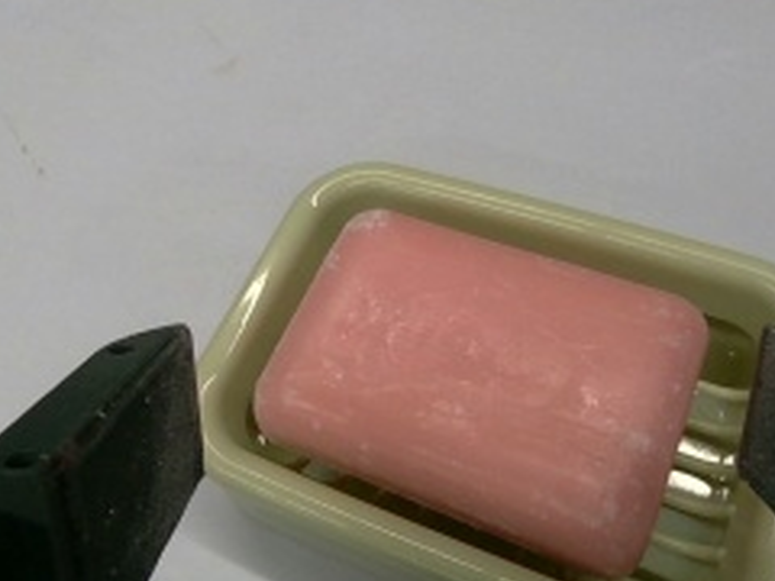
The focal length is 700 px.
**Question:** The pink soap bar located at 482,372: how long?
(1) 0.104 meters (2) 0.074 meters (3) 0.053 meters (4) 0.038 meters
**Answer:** 2

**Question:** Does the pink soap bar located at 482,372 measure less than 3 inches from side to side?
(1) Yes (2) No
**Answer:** 1

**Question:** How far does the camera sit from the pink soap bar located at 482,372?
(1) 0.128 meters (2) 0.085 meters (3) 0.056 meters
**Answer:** 1

